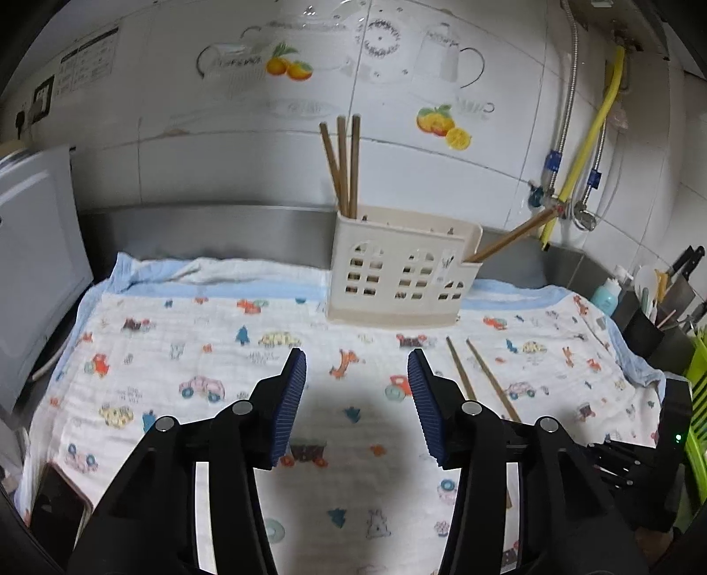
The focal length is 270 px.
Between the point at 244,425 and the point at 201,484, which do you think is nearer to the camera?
the point at 244,425

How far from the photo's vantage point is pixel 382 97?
0.318 metres

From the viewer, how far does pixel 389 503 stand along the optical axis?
0.173m

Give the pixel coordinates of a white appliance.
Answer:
(31, 266)

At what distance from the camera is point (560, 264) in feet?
1.732

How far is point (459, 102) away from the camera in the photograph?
330 millimetres

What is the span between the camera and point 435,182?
40.6 cm

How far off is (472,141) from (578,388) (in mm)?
428

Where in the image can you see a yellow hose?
(597, 130)

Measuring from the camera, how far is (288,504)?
159mm

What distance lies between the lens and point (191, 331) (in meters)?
0.289

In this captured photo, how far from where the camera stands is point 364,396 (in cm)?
26.5

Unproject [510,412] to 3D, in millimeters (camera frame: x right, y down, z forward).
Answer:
(183, 150, 261)

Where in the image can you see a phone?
(57,509)

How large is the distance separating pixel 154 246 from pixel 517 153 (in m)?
0.643

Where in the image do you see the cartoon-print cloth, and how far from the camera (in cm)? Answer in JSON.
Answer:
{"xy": [212, 354], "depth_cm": 27.1}

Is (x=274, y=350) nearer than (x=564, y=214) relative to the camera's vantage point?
Yes

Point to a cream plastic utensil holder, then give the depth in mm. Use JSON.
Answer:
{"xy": [400, 277], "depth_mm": 320}

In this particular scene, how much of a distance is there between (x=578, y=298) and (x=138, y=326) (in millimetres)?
810

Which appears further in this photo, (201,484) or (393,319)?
(393,319)

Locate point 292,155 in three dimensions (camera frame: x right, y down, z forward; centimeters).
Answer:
(-9.1, -18.6, 34.9)

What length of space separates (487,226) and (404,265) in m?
0.264
